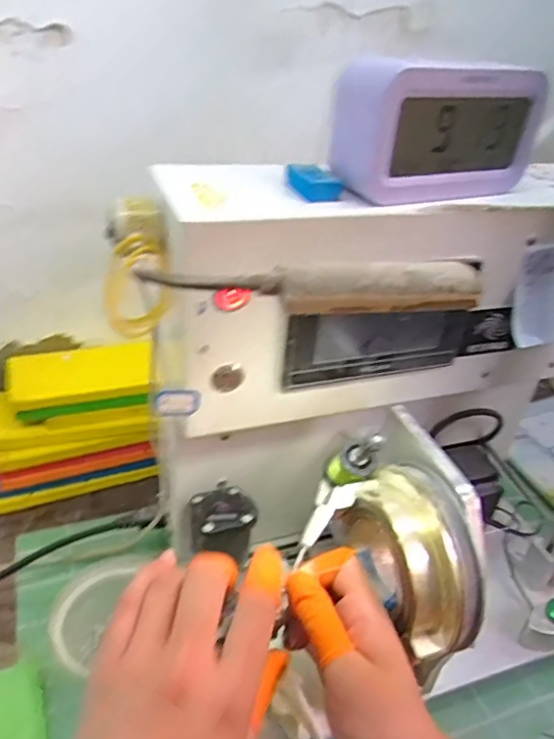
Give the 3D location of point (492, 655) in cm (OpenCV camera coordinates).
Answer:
(17.6, 23.4, 47.5)

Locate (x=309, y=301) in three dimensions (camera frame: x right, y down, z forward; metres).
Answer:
(0.013, -0.028, 0.242)

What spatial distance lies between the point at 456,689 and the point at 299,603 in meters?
0.20

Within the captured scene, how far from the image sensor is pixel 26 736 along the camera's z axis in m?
0.41

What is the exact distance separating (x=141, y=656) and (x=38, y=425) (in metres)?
0.33

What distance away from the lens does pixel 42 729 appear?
409 millimetres

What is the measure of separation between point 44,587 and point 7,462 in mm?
123

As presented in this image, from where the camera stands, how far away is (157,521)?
52.0cm

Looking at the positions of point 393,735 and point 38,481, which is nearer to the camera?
point 393,735

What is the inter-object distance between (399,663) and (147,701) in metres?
0.14

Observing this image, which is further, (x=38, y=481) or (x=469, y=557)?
(x=38, y=481)

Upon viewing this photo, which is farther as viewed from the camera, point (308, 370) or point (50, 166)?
point (50, 166)

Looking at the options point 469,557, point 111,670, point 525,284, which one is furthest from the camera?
point 525,284

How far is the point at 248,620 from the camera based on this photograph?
298 mm

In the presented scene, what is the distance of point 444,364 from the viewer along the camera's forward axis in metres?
0.45

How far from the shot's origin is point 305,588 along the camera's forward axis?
355 mm

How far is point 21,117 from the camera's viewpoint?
50.0 centimetres

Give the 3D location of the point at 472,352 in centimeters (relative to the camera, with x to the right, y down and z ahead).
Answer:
(14.9, -1.3, 44.8)

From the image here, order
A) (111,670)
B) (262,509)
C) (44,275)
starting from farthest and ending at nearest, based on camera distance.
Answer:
(44,275) > (262,509) > (111,670)

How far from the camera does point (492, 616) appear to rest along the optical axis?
1.685ft

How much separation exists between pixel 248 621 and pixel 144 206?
0.25m

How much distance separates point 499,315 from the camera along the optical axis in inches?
17.12

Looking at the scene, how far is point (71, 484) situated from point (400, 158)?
43.6cm
